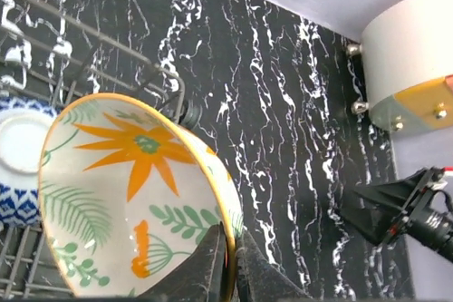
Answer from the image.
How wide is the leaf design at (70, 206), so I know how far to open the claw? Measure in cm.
2.5 centimetres or so.
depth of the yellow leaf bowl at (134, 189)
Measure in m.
The camera is 0.192 metres from the yellow leaf bowl at (134, 189).
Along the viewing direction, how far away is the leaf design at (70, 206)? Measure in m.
That's 0.190 metres.
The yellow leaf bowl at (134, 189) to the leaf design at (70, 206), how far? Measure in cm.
approx 3.6 centimetres
